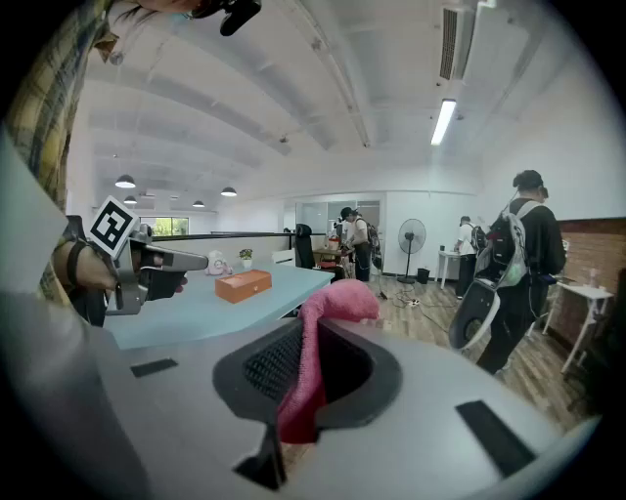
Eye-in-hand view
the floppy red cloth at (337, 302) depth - 4 in.
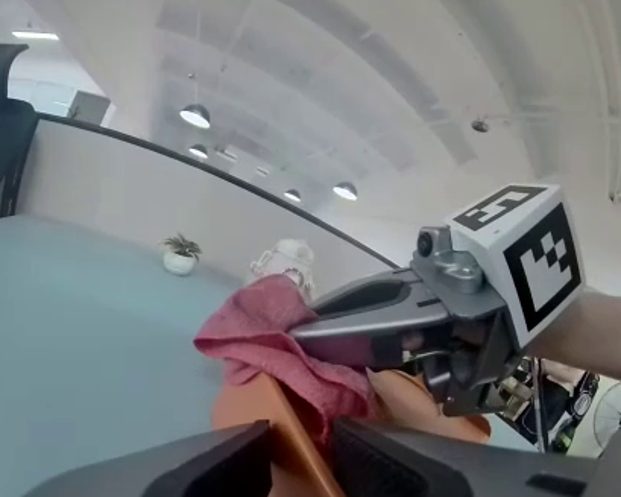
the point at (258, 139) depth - 206 in.
